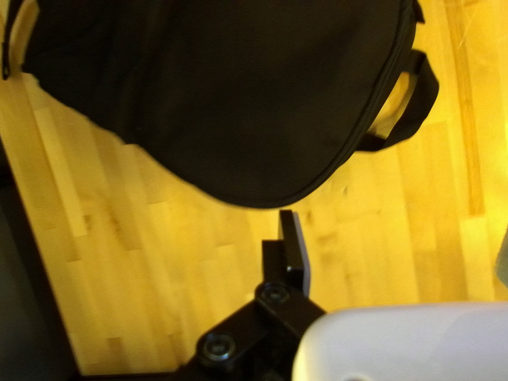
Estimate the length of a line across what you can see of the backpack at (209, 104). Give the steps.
Actual span: about 40.3 cm
Edges: (64, 104), (433, 104)
Span in pixels = 433 - 64 = 369 px
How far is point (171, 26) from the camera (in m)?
0.346
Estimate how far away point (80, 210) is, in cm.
55.7
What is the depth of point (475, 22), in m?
0.389
